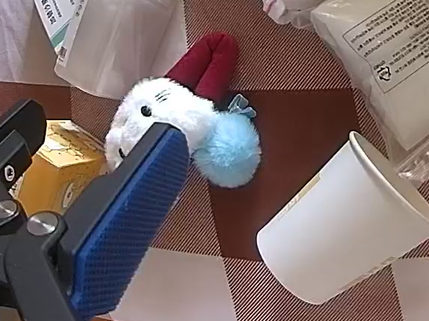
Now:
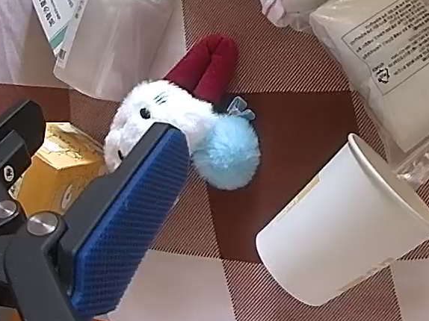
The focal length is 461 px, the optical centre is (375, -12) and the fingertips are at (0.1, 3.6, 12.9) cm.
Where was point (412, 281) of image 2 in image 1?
[414, 280]
